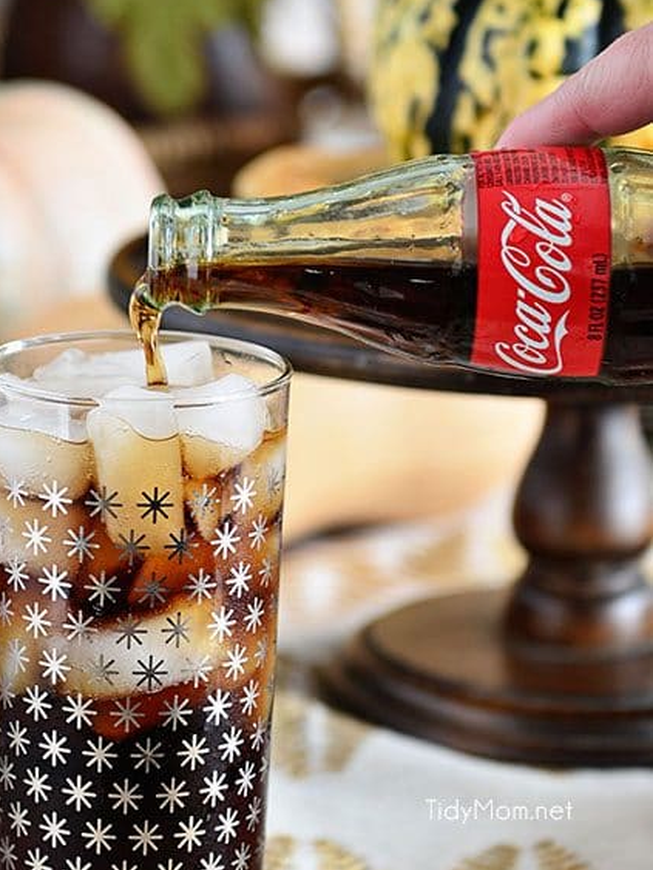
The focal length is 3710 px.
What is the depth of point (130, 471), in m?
0.88
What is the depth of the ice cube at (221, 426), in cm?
88.0
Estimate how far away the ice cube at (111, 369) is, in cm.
90.9
